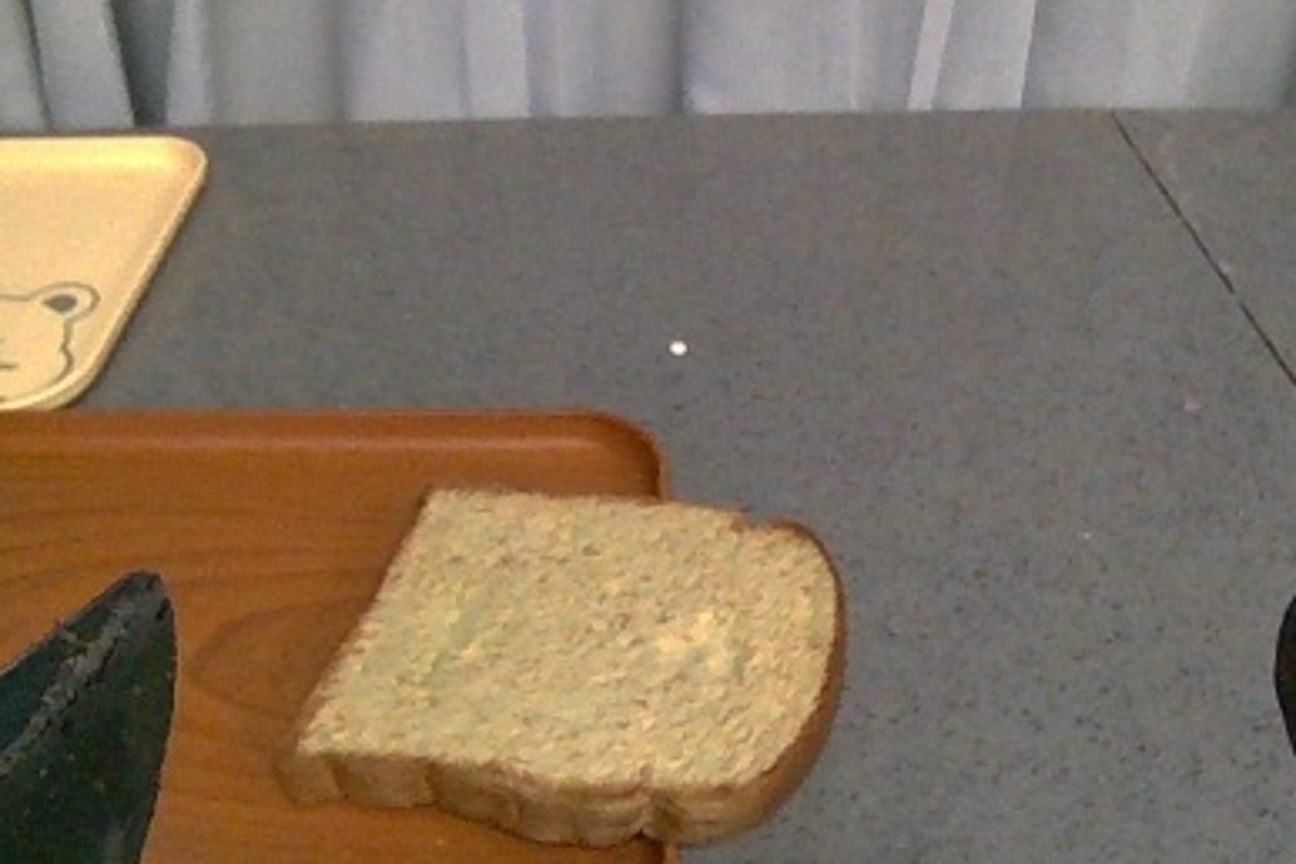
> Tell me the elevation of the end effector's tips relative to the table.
240 mm
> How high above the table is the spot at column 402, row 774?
16 mm
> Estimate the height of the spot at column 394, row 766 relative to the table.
19 mm
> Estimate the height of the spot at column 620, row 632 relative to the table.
31 mm
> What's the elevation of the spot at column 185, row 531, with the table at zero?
0 mm
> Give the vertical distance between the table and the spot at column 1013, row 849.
0 mm
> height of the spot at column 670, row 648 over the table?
33 mm
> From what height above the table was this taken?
314 mm
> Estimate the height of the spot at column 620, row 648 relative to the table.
31 mm
